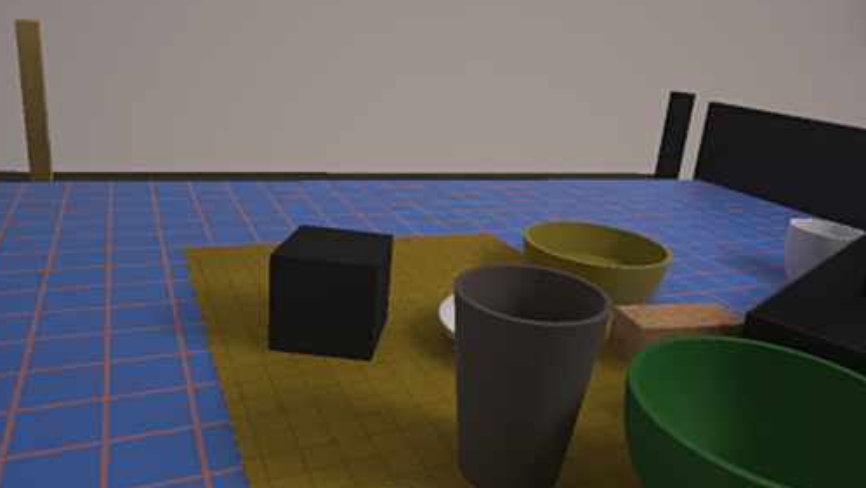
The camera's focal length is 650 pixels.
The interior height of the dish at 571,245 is 28 millimetres.
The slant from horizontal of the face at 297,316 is 90 deg.
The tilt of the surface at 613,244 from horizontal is 79 deg.
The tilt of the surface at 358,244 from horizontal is 0 deg.
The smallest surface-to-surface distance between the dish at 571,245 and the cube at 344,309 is 134 millimetres.
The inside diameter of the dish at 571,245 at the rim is 115 millimetres.
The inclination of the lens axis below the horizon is 18 deg.
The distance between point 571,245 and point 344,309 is 283 millimetres.
